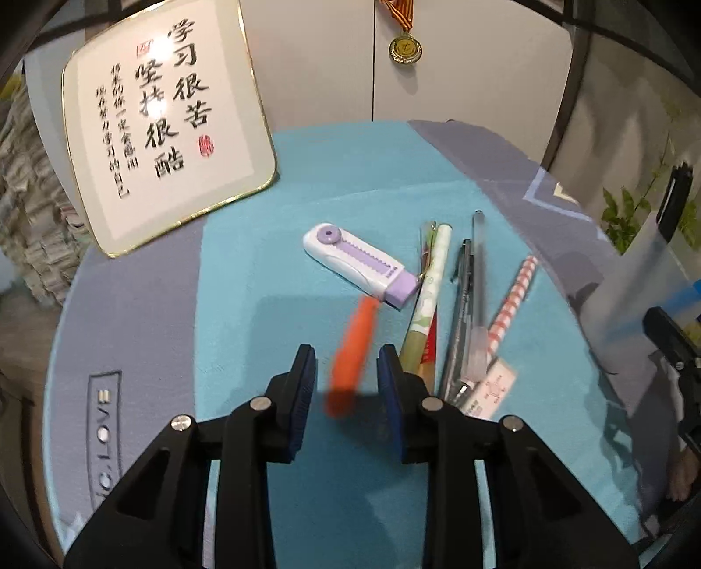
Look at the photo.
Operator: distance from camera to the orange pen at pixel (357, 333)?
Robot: Estimated at 137 millimeters.
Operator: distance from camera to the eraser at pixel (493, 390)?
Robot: Estimated at 111 millimeters.
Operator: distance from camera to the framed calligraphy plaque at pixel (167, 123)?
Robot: Estimated at 155 millimeters.
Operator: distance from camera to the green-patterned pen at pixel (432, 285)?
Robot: Estimated at 151 millimeters.
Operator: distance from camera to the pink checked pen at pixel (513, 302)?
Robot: Estimated at 145 millimeters.
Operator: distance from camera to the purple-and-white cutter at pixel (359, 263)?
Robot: Estimated at 153 millimeters.
